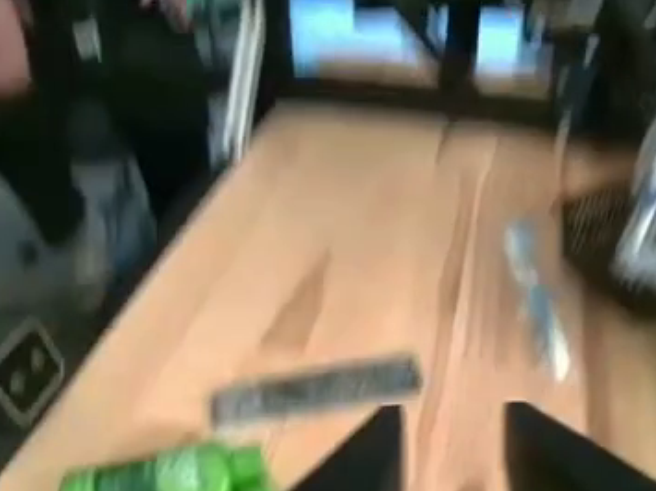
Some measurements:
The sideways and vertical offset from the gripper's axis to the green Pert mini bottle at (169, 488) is 13 cm to the left and 13 cm down.
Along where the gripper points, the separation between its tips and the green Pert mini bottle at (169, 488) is 16 cm.
